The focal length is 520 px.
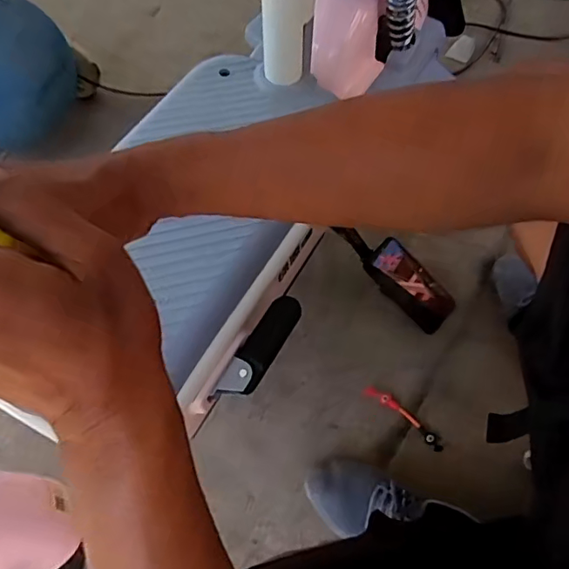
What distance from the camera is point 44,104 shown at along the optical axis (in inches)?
40.15

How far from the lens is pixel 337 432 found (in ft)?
2.62

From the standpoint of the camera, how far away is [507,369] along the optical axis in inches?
31.20

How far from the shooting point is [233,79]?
73.4 centimetres

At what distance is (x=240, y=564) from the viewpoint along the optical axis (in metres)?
0.72

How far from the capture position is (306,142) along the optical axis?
1.035ft

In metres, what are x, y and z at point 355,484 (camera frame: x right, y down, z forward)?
(0.099, 0.268, 0.682)

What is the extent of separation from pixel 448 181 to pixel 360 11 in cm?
60.6

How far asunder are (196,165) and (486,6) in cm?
122.2

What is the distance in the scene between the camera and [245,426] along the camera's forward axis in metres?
0.82

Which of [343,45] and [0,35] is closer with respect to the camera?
[343,45]

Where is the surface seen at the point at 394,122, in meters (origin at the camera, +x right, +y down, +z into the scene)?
(0.067, -0.096, 0.302)

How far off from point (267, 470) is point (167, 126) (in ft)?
1.68

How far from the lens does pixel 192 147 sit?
32.0cm

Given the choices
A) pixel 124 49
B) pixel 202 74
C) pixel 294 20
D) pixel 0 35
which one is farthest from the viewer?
pixel 124 49

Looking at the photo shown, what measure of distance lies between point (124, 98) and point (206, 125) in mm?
673

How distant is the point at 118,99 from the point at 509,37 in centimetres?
93.8

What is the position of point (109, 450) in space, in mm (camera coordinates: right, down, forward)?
(-74, 72, 235)

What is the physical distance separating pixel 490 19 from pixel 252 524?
1.21m

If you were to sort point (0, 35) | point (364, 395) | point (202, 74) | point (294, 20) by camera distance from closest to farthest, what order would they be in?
1. point (294, 20)
2. point (202, 74)
3. point (364, 395)
4. point (0, 35)

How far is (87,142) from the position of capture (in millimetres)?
1403

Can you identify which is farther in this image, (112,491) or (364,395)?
(364,395)

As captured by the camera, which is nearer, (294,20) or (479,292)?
(294,20)
